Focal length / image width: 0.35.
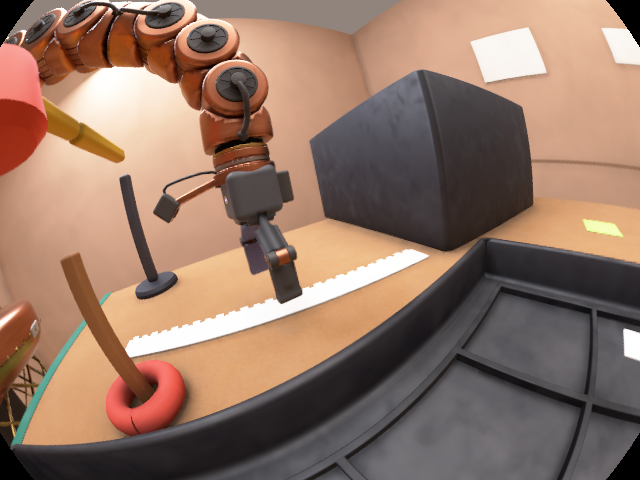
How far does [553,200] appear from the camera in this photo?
17.92 inches

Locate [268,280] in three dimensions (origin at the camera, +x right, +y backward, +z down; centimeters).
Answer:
(-8.9, -37.7, 7.0)

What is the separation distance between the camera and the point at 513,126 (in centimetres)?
35.9

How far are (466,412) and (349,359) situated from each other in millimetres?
86

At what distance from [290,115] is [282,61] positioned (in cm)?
48.2

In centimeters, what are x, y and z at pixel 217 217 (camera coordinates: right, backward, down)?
(-62.9, -128.1, -13.8)

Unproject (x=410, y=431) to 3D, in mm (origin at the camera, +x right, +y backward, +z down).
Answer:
(53, -90, 112)

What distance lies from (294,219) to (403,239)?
1.179 meters

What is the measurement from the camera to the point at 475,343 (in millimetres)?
138

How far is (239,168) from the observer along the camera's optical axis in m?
0.197

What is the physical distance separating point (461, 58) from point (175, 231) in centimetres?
217.8

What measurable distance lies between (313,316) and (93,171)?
1.529 meters

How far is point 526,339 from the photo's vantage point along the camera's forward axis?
0.378ft

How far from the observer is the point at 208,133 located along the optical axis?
7.28 inches

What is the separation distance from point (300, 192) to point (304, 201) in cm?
7.1

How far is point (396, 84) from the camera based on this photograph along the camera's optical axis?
30.3 centimetres

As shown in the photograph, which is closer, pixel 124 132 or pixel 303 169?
pixel 124 132

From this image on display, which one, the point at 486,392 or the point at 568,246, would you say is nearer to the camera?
the point at 486,392

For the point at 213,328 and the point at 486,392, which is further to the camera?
the point at 213,328

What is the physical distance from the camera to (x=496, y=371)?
0.324ft

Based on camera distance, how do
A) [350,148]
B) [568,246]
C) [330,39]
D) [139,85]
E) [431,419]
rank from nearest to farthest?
[431,419], [568,246], [350,148], [139,85], [330,39]

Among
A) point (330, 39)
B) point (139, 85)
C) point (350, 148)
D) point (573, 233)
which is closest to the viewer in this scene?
point (573, 233)

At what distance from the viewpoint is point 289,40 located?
1295 millimetres
